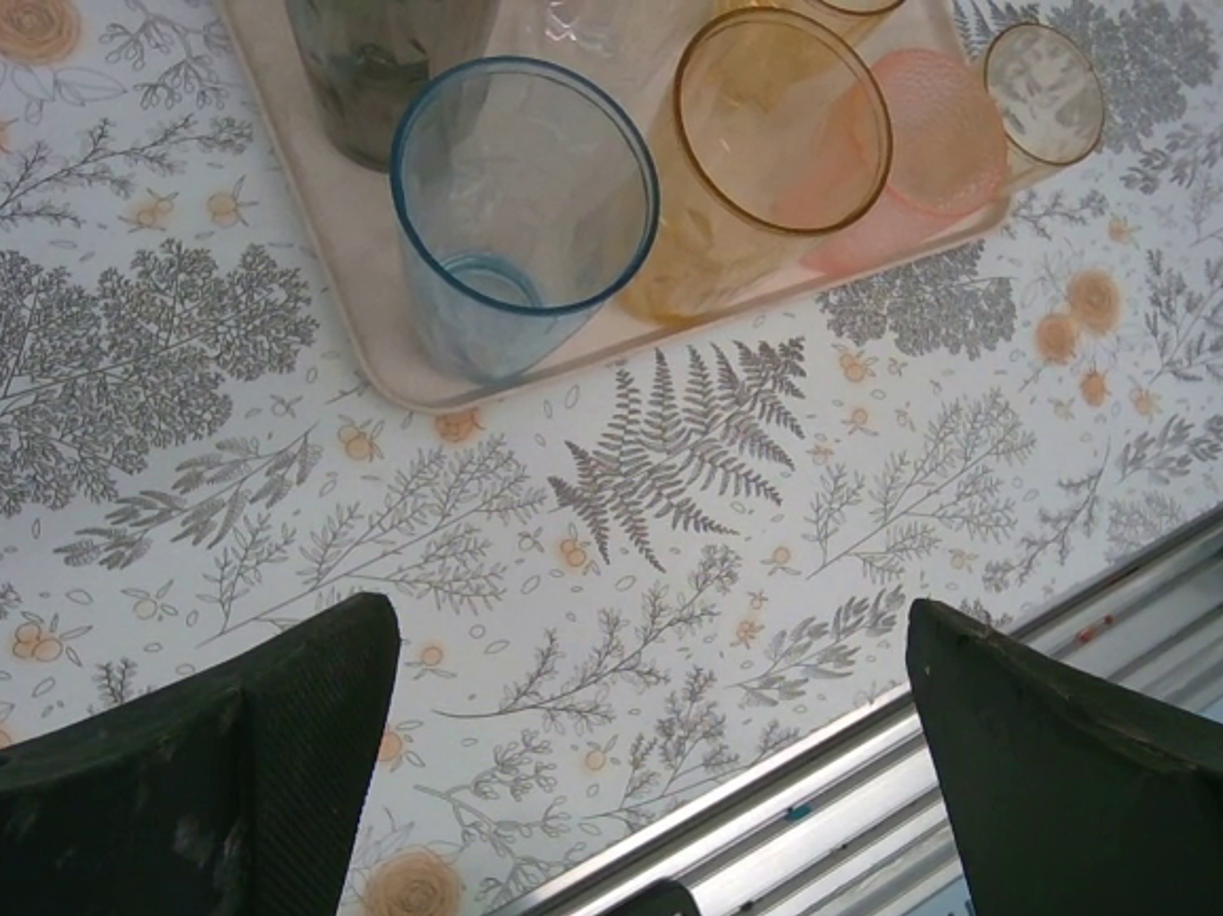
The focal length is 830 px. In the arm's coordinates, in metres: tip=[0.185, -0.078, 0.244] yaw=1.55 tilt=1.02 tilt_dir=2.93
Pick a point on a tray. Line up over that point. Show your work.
Tray: at (341, 195)
Spot straight below the gripper: (500, 614)
Error right in the picture ≈ -0.077 m
Error up in the picture ≈ 0.186 m
Picture right, in the arm's axes = (cos(yaw), sin(yaw)) = (cos(1.55), sin(1.55)) = (0.021, 1.000)
Picture up, in the arm's axes = (-sin(yaw), cos(yaw)) = (-1.000, 0.021)
Move = error right * picture right + error up * picture up = -0.077 * (0.021, 1.000) + 0.186 * (-1.000, 0.021) = (-0.188, -0.073) m
Goal = tip + move = (0.185, -0.078) + (-0.188, -0.073) = (-0.003, -0.151) m
Length of the move = sqrt((-0.188)^2 + (-0.073)^2) = 0.202 m
Lined up to begin with (within 0.02 m)? 0.202 >= 0.02, so no
